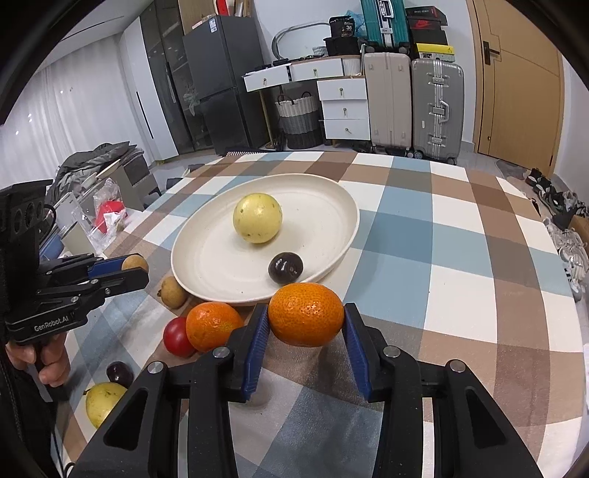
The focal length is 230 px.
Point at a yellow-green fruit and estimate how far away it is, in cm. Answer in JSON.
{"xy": [258, 213], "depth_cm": 20.3}
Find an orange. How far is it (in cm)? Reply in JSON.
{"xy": [305, 314], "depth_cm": 10.6}
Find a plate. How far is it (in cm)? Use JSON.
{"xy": [215, 264], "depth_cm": 22.6}
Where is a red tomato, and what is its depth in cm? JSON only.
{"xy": [176, 342], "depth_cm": 14.3}
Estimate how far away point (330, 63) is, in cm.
115.2
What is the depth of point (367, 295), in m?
0.176
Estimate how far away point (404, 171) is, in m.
0.313
